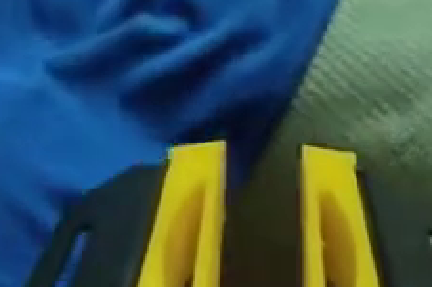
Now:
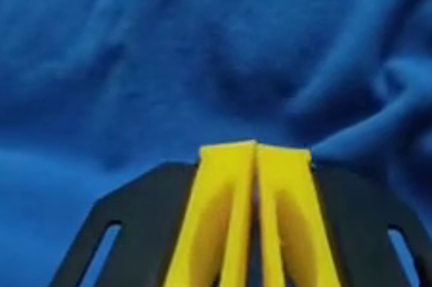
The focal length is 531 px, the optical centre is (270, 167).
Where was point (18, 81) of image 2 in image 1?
out of view
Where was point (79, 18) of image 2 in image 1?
out of view
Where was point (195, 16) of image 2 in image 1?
out of view
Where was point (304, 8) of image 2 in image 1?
out of view
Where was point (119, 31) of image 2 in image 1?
out of view
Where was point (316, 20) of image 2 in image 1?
out of view
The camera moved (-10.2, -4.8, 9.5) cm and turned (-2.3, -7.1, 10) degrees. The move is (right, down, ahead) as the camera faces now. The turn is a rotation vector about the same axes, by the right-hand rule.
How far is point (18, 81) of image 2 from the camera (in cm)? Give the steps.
Match in image 1: out of view, so can't triangulate
Depth by eye ≈ 23.5 cm
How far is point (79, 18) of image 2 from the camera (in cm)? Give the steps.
Match in image 1: out of view, so can't triangulate
Depth by eye ≈ 23.2 cm
